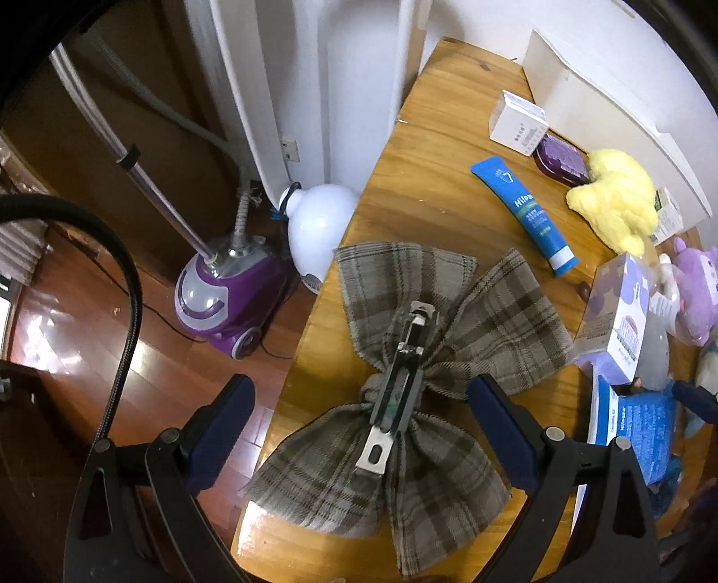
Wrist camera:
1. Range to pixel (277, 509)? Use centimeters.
7.4 centimeters, roughly.
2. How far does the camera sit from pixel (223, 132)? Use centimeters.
It's 57.2 centimeters away.
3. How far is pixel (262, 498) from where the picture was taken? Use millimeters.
Approximately 76 millimeters.
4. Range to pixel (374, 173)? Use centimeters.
That's 15.7 centimeters.
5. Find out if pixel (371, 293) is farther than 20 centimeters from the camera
nope
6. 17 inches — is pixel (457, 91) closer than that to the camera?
yep
